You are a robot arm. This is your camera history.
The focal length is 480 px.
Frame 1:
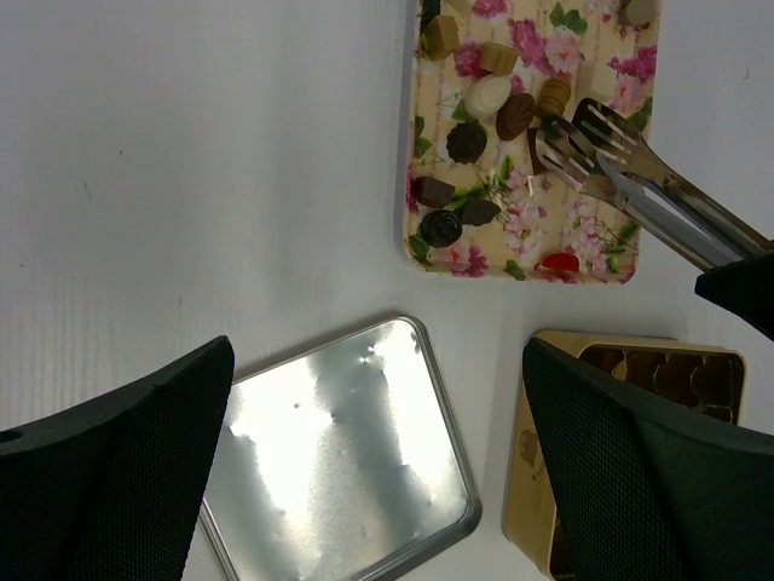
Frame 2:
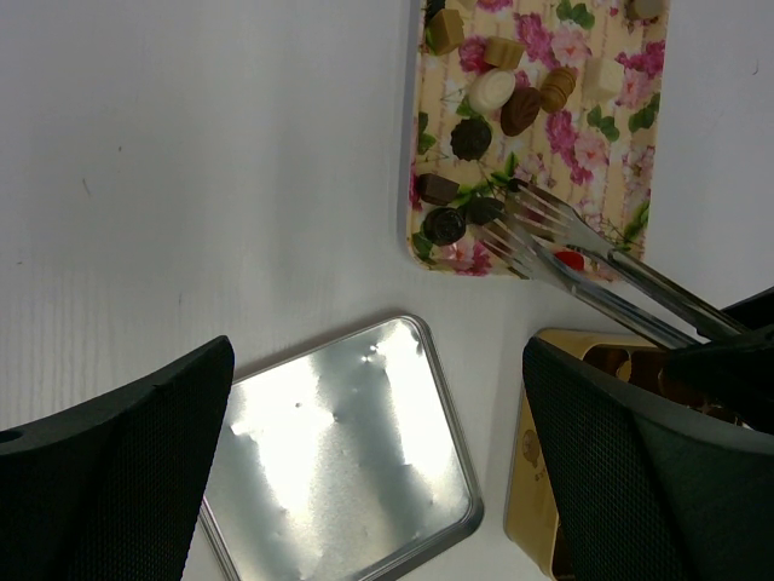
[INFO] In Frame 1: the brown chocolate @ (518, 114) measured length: 0.036 metres.
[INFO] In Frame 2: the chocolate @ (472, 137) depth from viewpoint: 0.336 metres.
